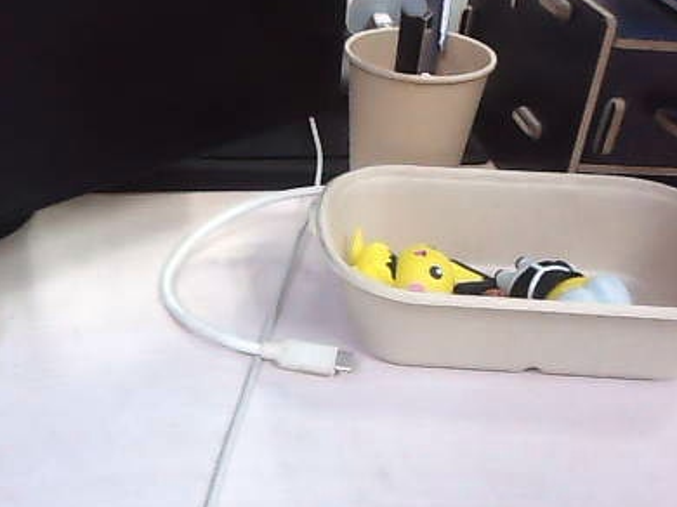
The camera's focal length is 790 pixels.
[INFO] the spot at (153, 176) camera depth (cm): 44
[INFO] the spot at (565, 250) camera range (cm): 40
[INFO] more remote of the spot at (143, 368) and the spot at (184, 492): spot at (143, 368)
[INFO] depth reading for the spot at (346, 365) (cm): 33
